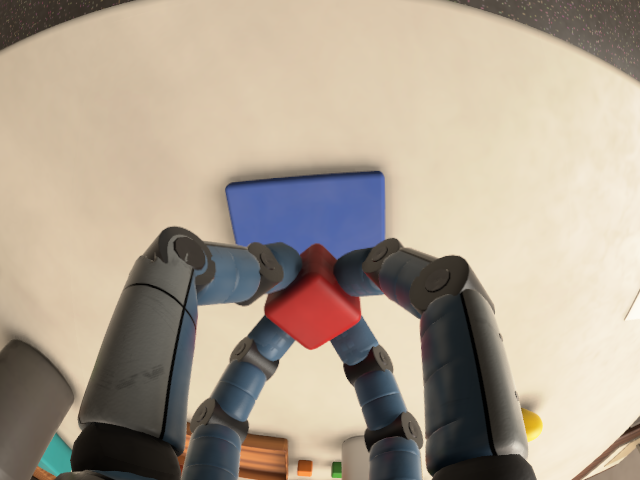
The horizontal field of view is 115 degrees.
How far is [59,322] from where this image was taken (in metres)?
0.414

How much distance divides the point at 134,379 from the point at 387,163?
281 mm

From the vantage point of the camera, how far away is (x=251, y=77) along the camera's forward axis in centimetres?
25.8

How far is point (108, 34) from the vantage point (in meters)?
0.232

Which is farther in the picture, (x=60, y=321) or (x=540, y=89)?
(x=60, y=321)

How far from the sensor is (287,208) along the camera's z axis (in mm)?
294

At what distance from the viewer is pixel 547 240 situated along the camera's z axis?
12.45 inches

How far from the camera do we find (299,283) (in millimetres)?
116

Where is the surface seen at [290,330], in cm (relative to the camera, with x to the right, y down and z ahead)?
(-1.2, 3.6, 12.4)

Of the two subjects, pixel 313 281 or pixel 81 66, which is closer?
pixel 313 281

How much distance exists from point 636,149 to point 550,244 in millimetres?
189

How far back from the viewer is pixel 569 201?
0.293m

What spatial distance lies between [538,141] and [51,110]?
0.553 meters

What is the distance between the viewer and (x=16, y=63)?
231mm

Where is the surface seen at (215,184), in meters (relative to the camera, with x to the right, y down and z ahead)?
(-0.104, -0.055, 0.304)

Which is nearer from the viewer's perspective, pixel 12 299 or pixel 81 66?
pixel 81 66

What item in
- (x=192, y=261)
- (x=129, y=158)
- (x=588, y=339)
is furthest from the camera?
(x=588, y=339)

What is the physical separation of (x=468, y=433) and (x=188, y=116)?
31.6cm

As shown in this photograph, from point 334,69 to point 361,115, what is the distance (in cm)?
4.9

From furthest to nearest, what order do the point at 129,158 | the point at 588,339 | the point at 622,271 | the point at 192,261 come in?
the point at 588,339 → the point at 622,271 → the point at 129,158 → the point at 192,261

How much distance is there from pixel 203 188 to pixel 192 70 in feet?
0.391

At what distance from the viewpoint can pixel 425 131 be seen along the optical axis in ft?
0.899

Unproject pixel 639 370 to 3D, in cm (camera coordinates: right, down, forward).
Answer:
(78.6, 32.1, 45.1)
